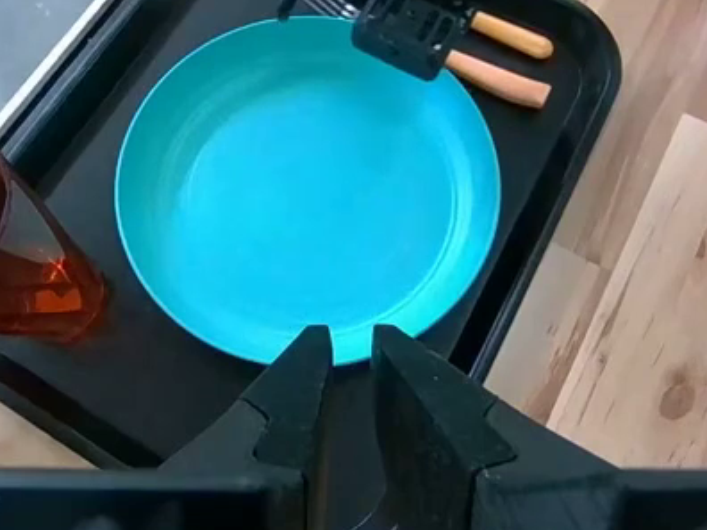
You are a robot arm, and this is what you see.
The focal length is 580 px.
Estimate the camera's range to the point at 691,495.
~1.5 inches.

Estimate the camera's range to the black rectangular tray seen at 568,124.
~17.3 inches.

Estimate the camera's range to the teal round plate seen at 309,195.
~16.1 inches.

Estimate the camera's range to the point at 202,320.
~14.2 inches.

Estimate the camera's range to the point at 381,306.
~15.1 inches.

Estimate the camera's range to the point at 468,247.
~15.1 inches.

Which of the two, the point at 106,56 or the point at 236,329, is further from the camera?
The point at 106,56.

How far does the teal round plate seen at 309,195 sit from the black rectangular tray seen at 568,124?
~7.9 inches.

